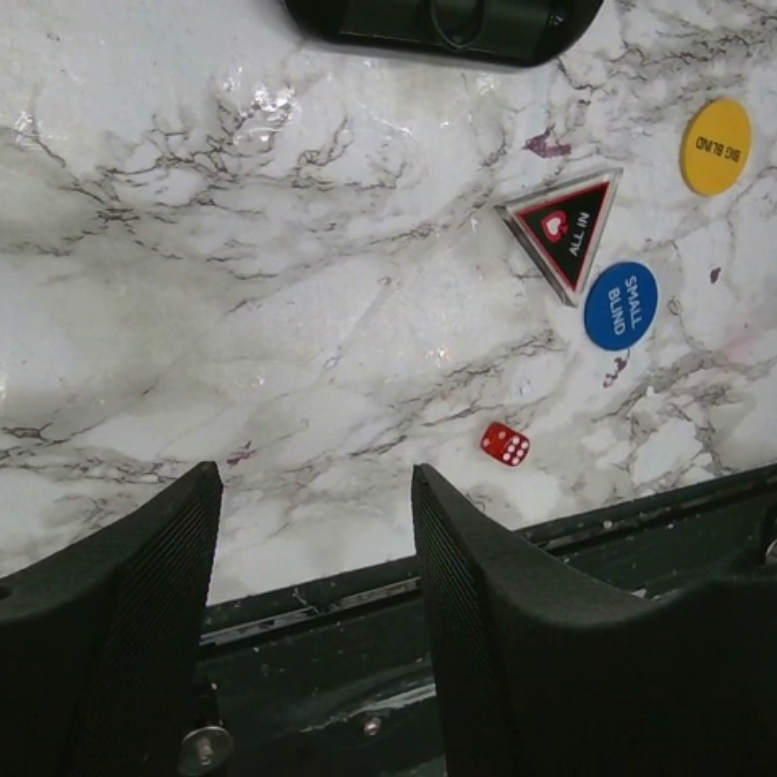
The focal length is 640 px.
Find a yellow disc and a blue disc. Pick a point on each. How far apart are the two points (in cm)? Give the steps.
Yellow disc: pixel (717, 141), depth ≈ 33.4 cm
Blue disc: pixel (620, 306), depth ≈ 34.3 cm
Difference in the image plane ≈ 10.0 cm
Depth difference = 34.3 - 33.4 = 0.9 cm
Total distance = sqrt(difference in the image plane^2 + depth difference^2) = sqrt(10.0^2 + 0.9^2) = 10.0 cm
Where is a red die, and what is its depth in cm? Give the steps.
Location: (505, 444)
Edge pixels: (484, 434), (526, 455)
Size in the image = sqrt((526 - 484)^2 + (455 - 434)^2) = 47 px
Actual size ≈ 2.4 cm
Distance from the camera = focal length * actual size / size in the image = 640 * 2.4 / 47 = 32.7 cm
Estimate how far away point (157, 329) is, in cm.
25.6
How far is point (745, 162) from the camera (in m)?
0.347
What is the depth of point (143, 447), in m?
0.269
